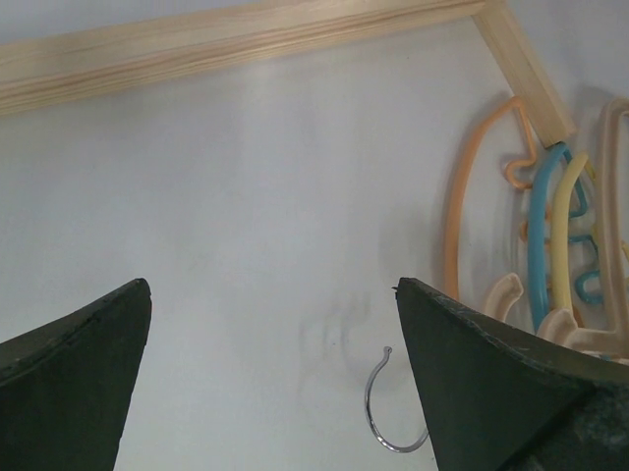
distance from the surface at [11, 232] to the surface at [181, 250]:
9.1 centimetres
camera depth of the surface at [57, 204]:
22.5 centimetres
estimated depth of the surface at [378, 393]:
26.1 centimetres
